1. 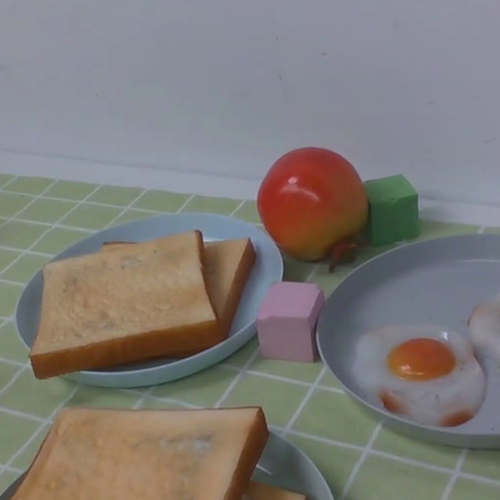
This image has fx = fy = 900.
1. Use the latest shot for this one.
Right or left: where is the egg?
right
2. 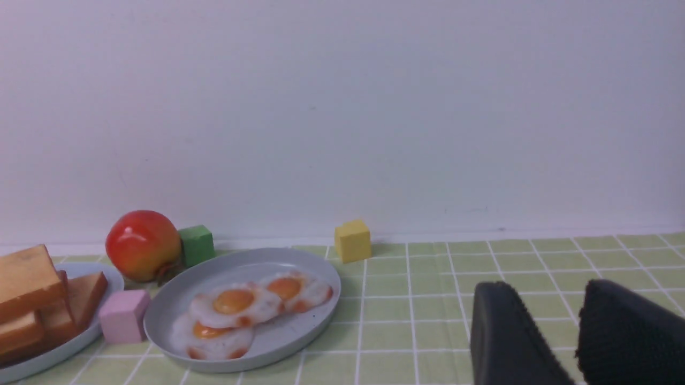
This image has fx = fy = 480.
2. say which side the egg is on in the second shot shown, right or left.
left
